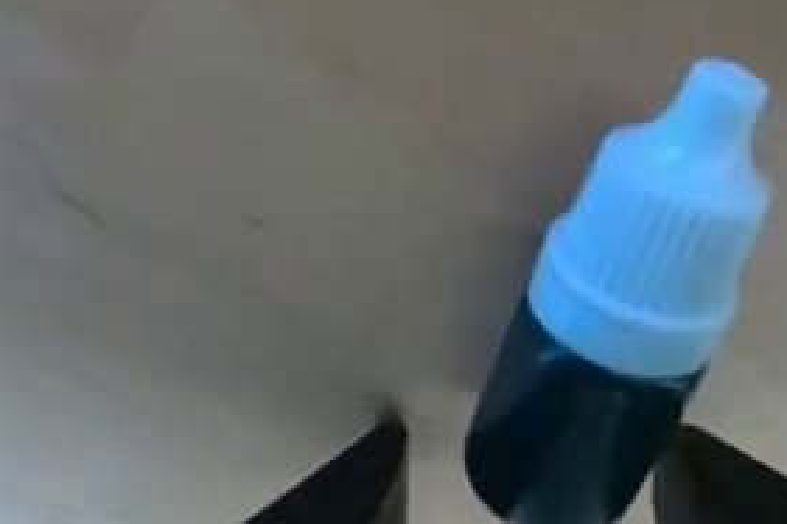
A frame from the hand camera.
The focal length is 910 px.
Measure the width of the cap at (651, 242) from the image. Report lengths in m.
0.015 m.

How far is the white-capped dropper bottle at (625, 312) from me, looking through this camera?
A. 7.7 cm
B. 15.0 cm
A.

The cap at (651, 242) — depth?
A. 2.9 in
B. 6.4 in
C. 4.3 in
A.

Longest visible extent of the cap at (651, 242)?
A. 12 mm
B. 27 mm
B.

